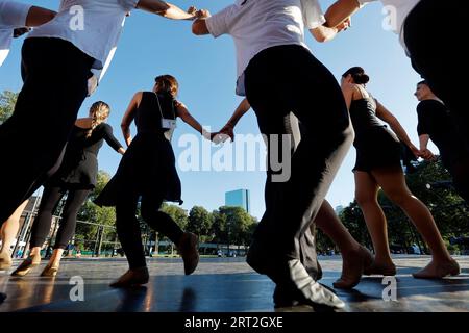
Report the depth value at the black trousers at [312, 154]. 1.39 m.
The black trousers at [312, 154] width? 0.35 m.
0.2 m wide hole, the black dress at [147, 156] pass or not No.
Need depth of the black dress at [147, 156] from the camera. 2.34 m.
